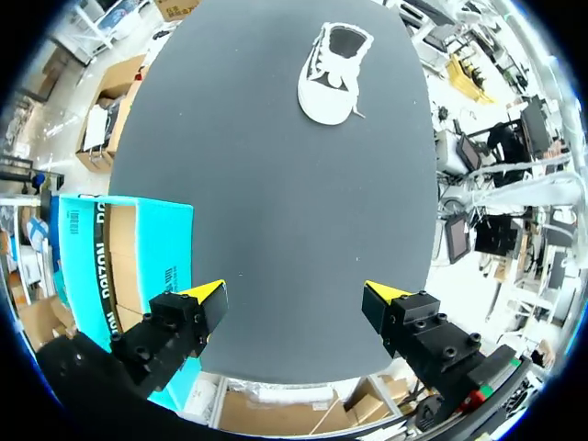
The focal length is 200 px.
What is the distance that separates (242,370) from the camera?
29.9 cm

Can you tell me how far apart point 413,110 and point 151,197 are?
55.8cm

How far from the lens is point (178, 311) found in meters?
0.06

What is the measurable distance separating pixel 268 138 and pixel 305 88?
0.342 feet

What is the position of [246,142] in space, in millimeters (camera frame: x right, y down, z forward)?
(-79, -117, 292)

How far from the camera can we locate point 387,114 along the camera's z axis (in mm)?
318

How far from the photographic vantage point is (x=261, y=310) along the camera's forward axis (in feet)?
0.99

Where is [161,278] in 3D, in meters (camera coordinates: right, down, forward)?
(-0.165, 0.078, 0.187)

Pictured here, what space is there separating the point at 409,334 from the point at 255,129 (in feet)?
1.06

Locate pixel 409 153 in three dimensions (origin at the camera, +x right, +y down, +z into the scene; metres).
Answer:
(0.225, -0.122, 0.325)

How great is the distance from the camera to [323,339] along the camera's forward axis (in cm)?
31.5

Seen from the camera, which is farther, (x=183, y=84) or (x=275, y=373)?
(x=275, y=373)

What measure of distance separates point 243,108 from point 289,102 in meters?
0.08

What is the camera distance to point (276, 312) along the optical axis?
303mm

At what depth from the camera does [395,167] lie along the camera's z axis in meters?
0.32

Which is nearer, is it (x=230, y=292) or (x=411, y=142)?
(x=230, y=292)

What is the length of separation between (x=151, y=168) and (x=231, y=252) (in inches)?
8.47

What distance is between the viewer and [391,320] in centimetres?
7.2

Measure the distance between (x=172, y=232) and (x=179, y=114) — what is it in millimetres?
223

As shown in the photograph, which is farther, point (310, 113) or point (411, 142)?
point (411, 142)

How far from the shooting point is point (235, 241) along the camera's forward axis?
0.29 m
